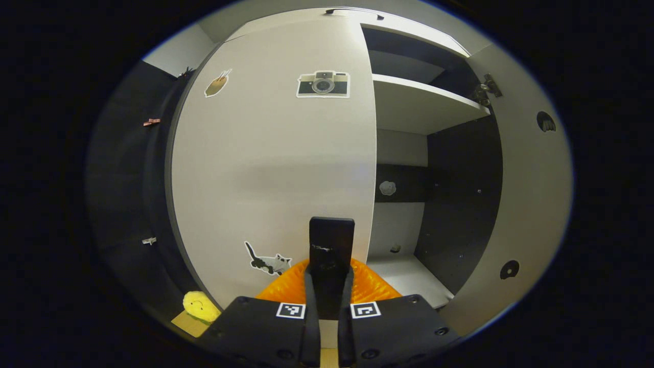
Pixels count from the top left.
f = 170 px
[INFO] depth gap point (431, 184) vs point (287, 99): 27.5 centimeters
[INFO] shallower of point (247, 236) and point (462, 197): Point (247, 236)
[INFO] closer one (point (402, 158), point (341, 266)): Point (341, 266)
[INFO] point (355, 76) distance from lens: 12.6 centimeters
